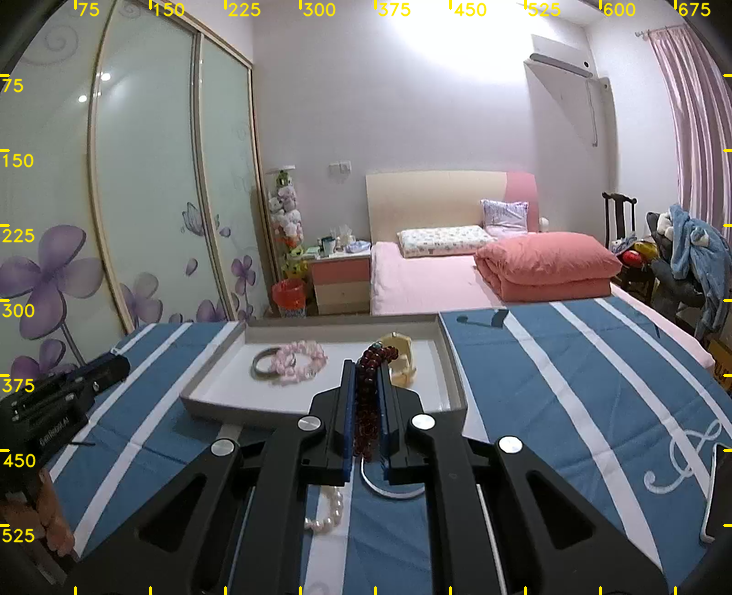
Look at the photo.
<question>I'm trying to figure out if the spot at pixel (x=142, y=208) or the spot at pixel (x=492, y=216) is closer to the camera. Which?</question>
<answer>the spot at pixel (x=142, y=208)</answer>
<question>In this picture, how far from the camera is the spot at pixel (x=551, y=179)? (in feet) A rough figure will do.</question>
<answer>approximately 7 ft</answer>
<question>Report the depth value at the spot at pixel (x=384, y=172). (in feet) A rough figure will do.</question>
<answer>approximately 7 ft</answer>
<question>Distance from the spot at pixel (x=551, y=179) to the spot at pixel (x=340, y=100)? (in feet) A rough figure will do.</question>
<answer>approximately 6 ft</answer>
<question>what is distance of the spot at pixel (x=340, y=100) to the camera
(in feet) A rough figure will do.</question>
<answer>approximately 6 ft</answer>
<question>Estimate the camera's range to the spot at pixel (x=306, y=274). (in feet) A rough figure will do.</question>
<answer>approximately 7 ft</answer>
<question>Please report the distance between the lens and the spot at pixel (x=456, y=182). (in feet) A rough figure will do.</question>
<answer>approximately 7 ft</answer>
